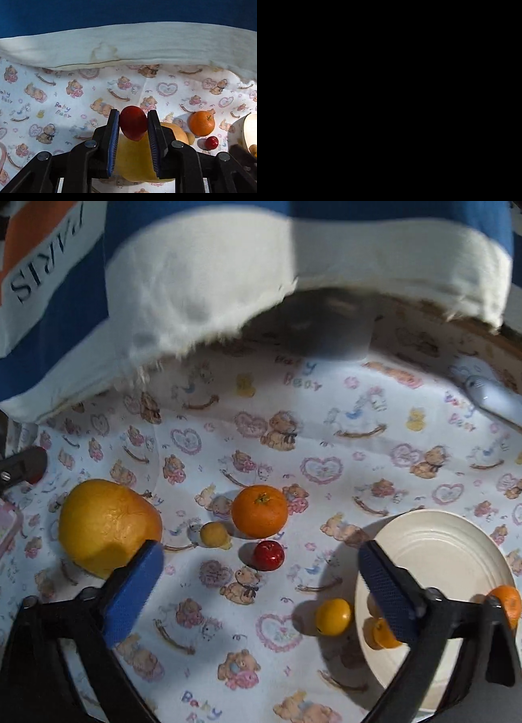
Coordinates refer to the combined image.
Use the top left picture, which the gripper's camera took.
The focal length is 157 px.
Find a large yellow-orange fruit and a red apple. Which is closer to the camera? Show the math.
Large yellow-orange fruit: at (140, 163), depth: about 13.8 cm
Red apple: at (133, 126), depth: about 11.6 cm
Compare the depths: 11.6 < 13.8
Closer to the camera: red apple
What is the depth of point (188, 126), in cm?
27.4
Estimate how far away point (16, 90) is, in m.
0.240
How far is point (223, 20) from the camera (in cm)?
12.7
